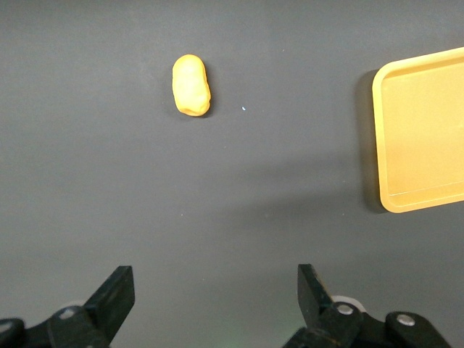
Turned upside down by a half turn, would the image show the tray at pixel column 423, row 130 in its right half? No.
If the hand sits mid-frame, which side of it, right or left, has more room to spare because of the tray at pixel column 423, row 130? Left.
